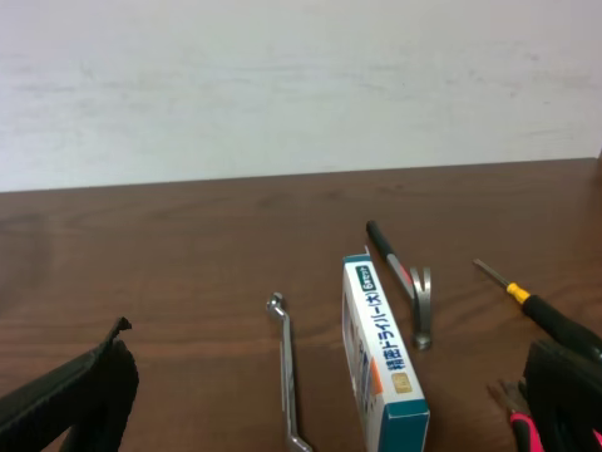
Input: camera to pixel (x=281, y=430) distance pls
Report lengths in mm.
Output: 267 mm.
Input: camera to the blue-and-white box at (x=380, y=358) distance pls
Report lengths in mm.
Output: 215 mm.
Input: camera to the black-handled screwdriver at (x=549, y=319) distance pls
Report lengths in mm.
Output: 318 mm.
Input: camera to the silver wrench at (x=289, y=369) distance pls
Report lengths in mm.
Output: 305 mm.
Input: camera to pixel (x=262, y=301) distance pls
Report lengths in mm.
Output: 376 mm.
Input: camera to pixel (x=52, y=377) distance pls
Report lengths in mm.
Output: 76 mm.
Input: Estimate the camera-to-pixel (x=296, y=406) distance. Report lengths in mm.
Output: The depth is 281 mm.
